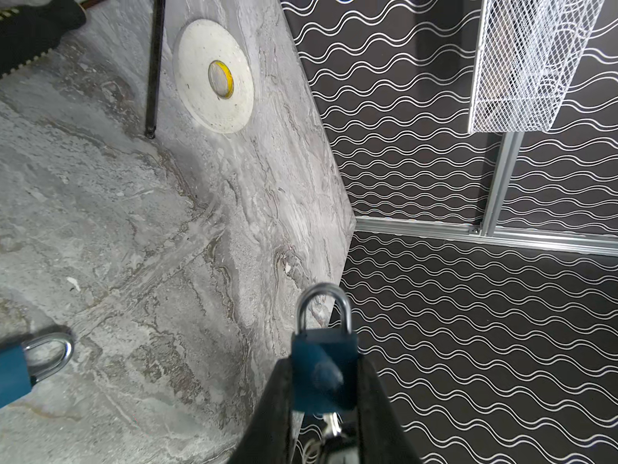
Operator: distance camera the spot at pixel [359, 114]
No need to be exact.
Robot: 0.59 meters
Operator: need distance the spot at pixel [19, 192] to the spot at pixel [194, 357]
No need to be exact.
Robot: 0.24 meters
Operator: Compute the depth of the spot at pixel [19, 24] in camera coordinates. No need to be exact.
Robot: 0.17 meters
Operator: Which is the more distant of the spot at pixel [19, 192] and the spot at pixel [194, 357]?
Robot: the spot at pixel [194, 357]
